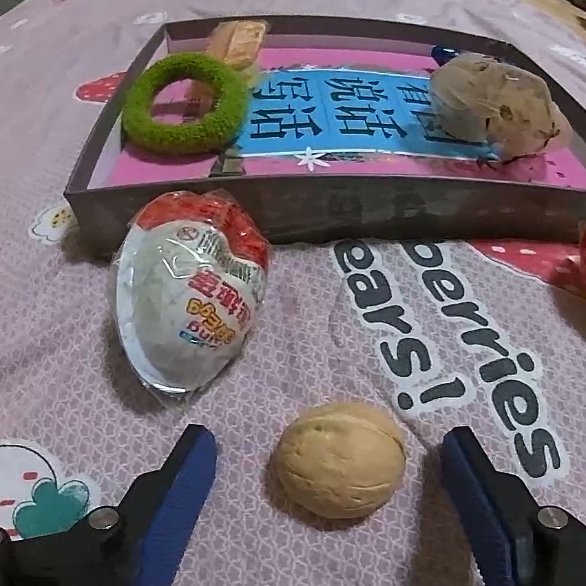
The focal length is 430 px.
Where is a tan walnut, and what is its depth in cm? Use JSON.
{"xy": [337, 458], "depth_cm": 10.1}
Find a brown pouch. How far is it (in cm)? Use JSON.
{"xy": [498, 104], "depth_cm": 19.2}
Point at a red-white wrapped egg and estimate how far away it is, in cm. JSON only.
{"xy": [188, 298], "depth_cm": 11.1}
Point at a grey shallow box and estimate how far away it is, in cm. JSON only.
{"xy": [408, 208], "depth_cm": 17.3}
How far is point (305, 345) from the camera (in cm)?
14.7
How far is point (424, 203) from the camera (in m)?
0.172
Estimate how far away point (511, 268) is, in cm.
18.0
